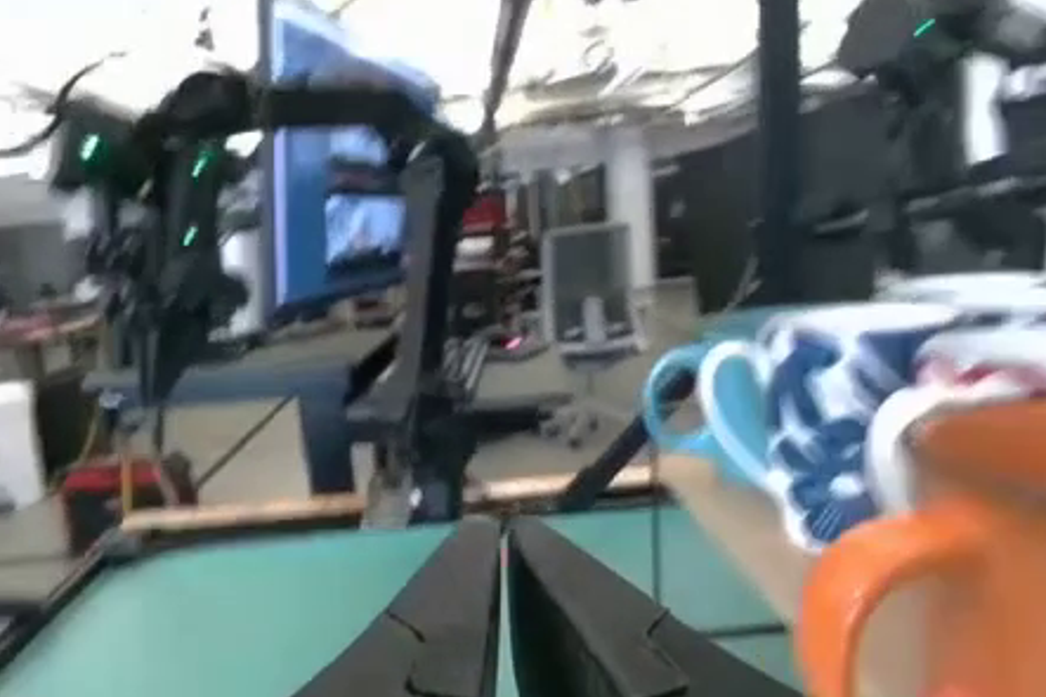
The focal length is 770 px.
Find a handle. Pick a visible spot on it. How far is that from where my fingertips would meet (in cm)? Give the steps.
Where the fingertips would meet: pixel (502, 547), depth ≈ 11.0 cm
Handle: pixel (893, 549), depth ≈ 18.5 cm
Ahead = object depth − fingertip depth = 18.5 − 11.0 = 7.5 cm
Right of the fingertips ≈ 10.3 cm
Down from the fingertips ≈ 1.4 cm
Straight-line distance = √(ahead² + right² + down²) = √(7.5² + 10.3² + 1.4²) = 12.8 cm
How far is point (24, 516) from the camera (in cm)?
369.1
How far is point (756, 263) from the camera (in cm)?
73.4
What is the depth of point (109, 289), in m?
0.628
